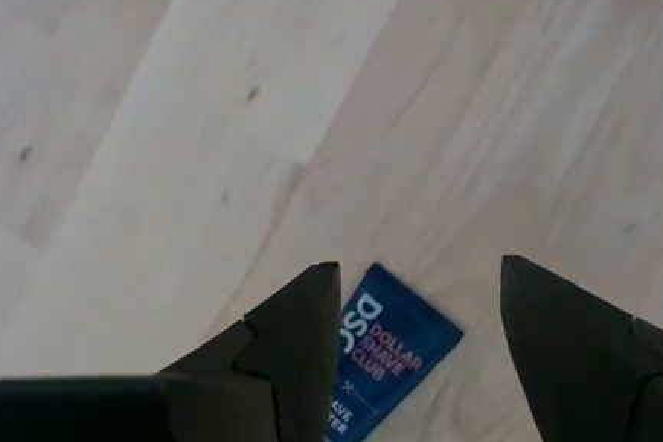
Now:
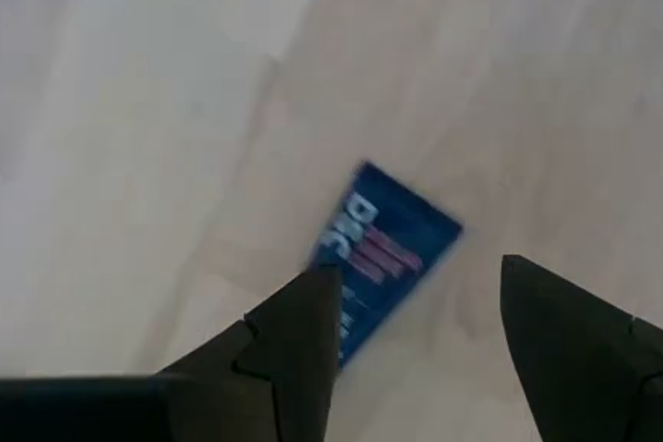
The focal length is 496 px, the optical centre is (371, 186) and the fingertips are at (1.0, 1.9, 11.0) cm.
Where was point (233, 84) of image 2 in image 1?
[260, 182]
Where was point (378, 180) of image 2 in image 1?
[386, 281]
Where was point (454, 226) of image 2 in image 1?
[455, 330]
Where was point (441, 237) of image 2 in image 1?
[441, 339]
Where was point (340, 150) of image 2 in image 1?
[354, 247]
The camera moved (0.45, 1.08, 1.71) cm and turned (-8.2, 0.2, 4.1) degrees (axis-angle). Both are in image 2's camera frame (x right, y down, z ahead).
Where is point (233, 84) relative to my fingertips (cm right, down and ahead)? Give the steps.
Match in image 1: (260, 182)
Lens distortion: small
With the camera's turn undone = (260, 182) rotated by (8.2, -0.2, -4.1) degrees = (254, 119)
Parallax in y = 119 − 84 = 35 px
Pixels from centre = 119 − 186 = -67 px
Depth = (focal length × move down − pixels from centre × move ahead) ÷ parallax = (496 × 1.08 − (-67) × 1.71) ÷ 35 = (535.68 − (-114.57)) ÷ 35 = 650.25 ÷ 35 = 18.6 cm
Right of the camera = (x − centre x) × depth ÷ focal length = (233 − 371) × 18.6 ÷ 496 = -5.2 cm
Down from the camera = (y − centre y) × depth ÷ focal length = (84 − 186) × 18.6 ÷ 496 = -3.8 cm
Offset = (right, down, depth) − fingertips = (-5.2, -3.8, 18.6) − (1.0, 1.9, 11.0) = (-6.2, -5.7, 7.6) cm
Would closing now pinch that exact spot? no
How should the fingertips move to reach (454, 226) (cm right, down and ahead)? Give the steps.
Match in image 1: (455, 330)
Lens distortion: small
With the camera's turn undone = (455, 330) rotated by (8.2, -0.2, -4.1) degrees = (458, 250)
Parallax in y = 250 − 226 = 24 px
Pixels from centre = 250 − 186 = 64 px
Depth = (focal length × move down − pixels from centre × move ahead) ÷ parallax = (496 × 1.08 − 64 × 1.71) ÷ 24 = (535.68 − 109.44) ÷ 24 = 426.24 ÷ 24 = 17.8 cm
Right of the camera = (x − centre x) × depth ÷ focal length = (454 − 371) × 17.8 ÷ 496 = 3.0 cm
Down from the camera = (y − centre y) × depth ÷ focal length = (226 − 186) × 17.8 ÷ 496 = 1.4 cm
Offset = (right, down, depth) − fingertips = (3.0, 1.4, 17.8) − (1.0, 1.9, 11.0) = (2.0, -0.5, 6.8) cm
Would closing now pinch that exact spot? no
